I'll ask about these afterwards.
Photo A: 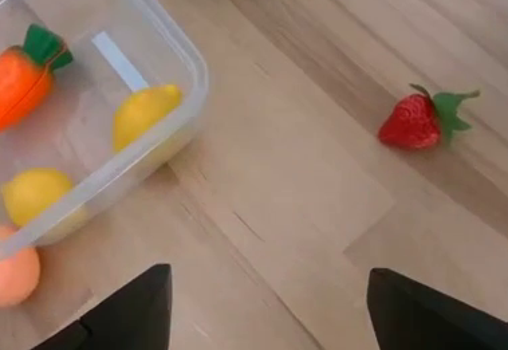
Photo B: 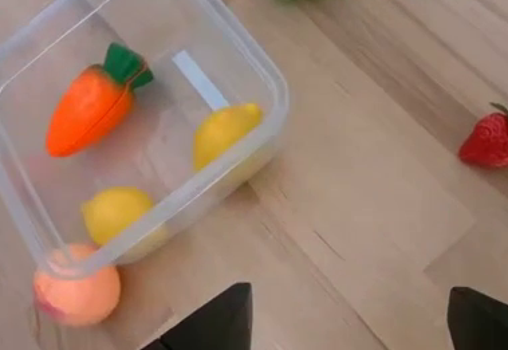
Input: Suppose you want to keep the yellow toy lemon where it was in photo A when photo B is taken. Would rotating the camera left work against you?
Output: Yes
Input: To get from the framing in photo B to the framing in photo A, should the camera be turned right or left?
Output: Right
